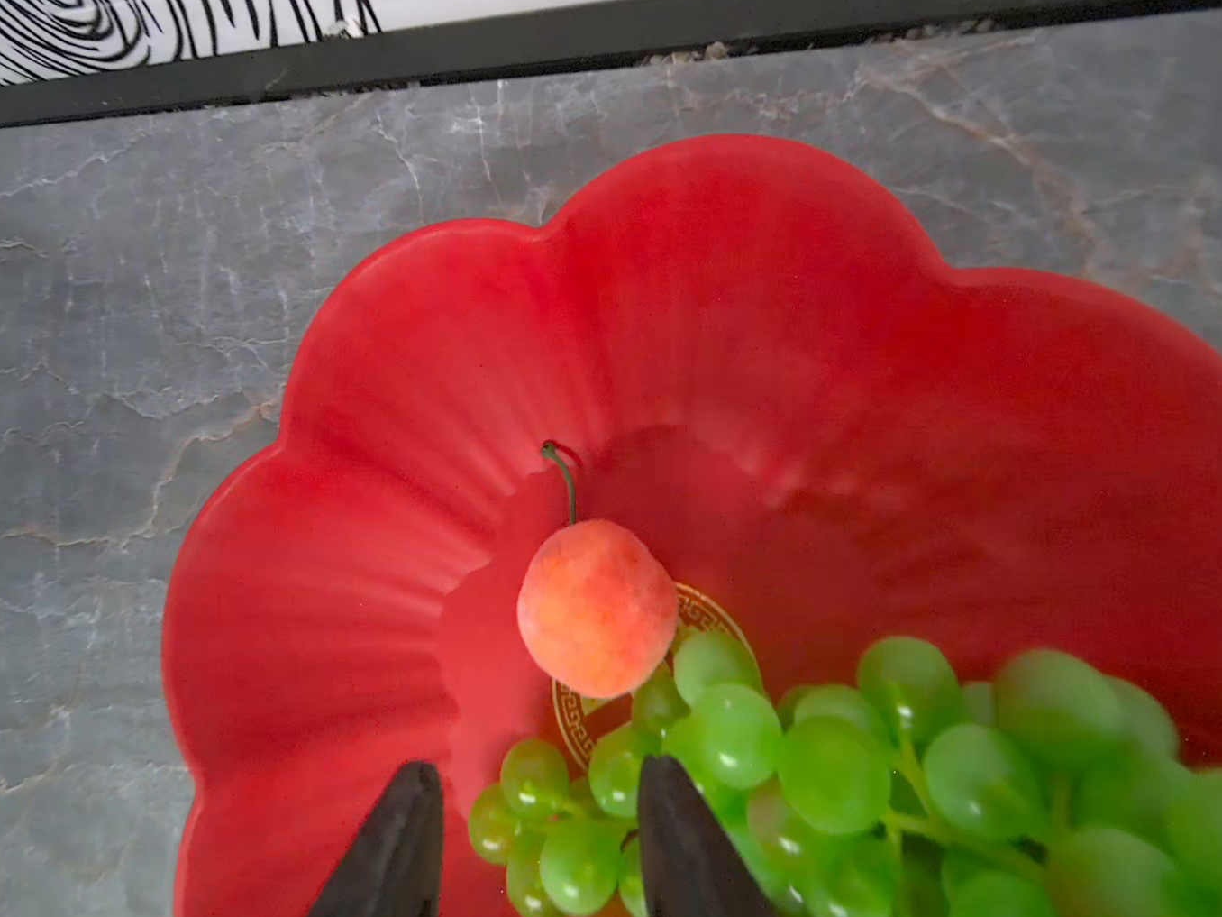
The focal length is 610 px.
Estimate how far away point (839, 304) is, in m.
0.14
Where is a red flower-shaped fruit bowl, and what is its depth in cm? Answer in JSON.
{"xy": [888, 444], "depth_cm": 15.0}
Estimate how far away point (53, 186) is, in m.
0.28
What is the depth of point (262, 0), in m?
0.26
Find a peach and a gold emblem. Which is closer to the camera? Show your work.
Peach: pixel (598, 609), depth ~ 14.5 cm
Gold emblem: pixel (587, 719), depth ~ 17.9 cm
Depths: 14.5 < 17.9
Closer to the camera: peach
